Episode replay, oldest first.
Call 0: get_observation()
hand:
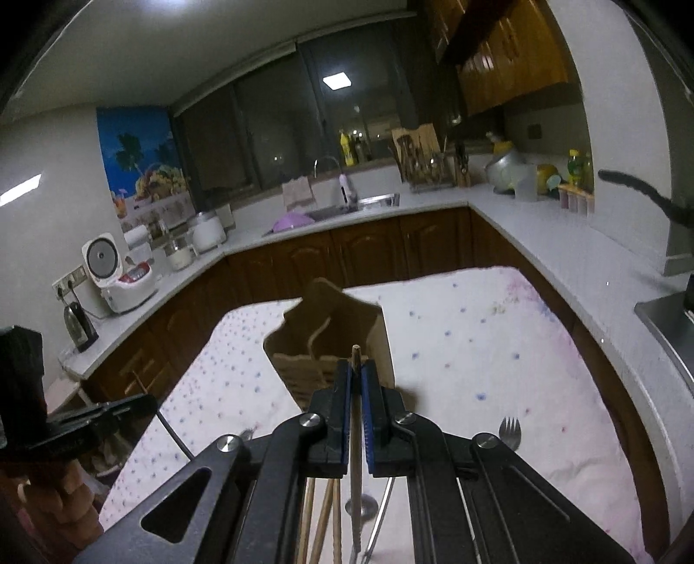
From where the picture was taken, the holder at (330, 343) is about 34cm away.
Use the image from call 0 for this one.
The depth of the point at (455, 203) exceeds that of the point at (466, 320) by 69cm.
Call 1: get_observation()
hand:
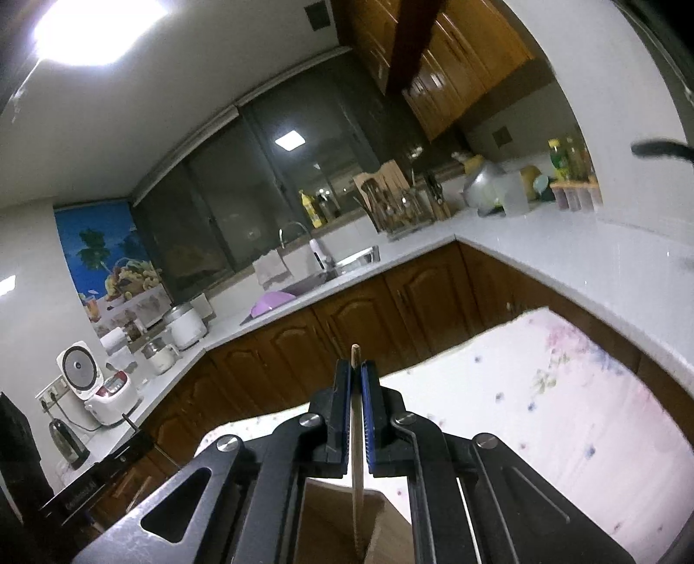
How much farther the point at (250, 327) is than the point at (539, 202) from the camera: 41cm.
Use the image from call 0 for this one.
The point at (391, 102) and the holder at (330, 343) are 191cm apart.
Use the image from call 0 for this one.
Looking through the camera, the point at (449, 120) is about 149cm away.
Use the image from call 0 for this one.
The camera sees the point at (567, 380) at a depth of 28cm.
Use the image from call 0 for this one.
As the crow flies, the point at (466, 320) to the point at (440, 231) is 90cm.
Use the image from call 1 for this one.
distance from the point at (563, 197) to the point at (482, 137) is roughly 93cm
